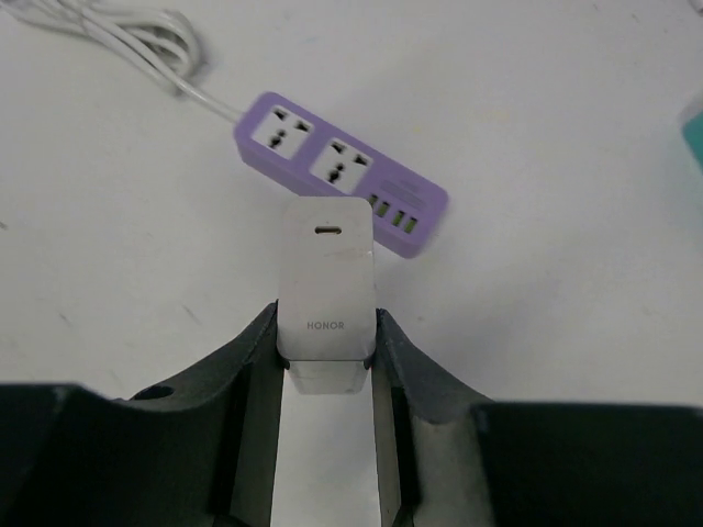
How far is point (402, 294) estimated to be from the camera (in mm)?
313

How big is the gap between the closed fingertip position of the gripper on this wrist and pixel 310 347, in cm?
4.5

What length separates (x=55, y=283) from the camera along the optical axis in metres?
0.30

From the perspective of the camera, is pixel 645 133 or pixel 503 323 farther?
pixel 645 133

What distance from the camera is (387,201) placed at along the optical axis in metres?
0.30

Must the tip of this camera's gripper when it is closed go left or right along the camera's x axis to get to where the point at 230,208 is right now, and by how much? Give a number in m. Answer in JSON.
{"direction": "left", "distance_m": 0.084}

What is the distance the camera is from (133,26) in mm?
333

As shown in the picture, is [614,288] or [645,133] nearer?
[614,288]

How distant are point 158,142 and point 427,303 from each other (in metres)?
0.24

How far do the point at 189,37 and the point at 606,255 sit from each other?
36.2cm

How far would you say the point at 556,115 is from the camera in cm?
35.7

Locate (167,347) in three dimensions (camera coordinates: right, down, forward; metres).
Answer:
(-0.126, 0.056, 0.295)

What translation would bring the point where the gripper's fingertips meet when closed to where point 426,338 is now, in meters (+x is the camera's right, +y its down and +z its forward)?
(0.061, 0.034, 0.156)

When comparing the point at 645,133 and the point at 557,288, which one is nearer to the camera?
the point at 557,288

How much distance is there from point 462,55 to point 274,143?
0.19 m

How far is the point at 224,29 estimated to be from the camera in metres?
0.36

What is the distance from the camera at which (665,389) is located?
1.001ft

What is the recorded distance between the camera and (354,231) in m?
0.14

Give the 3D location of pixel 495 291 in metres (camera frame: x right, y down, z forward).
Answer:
(0.108, 0.019, 0.317)

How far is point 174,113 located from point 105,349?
0.19 meters

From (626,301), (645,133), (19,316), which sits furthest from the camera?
(645,133)

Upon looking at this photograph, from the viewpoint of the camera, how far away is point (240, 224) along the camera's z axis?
0.32 m

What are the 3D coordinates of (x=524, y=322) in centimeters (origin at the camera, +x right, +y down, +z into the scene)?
(12.7, 4.1, 31.2)

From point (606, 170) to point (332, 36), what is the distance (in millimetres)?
254

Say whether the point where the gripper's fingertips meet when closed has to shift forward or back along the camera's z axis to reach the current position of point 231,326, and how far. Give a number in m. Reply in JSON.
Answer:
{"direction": "forward", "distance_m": 0.151}

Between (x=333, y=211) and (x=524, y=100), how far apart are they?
0.29 metres

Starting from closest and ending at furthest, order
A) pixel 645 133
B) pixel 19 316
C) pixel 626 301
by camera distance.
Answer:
pixel 19 316, pixel 626 301, pixel 645 133
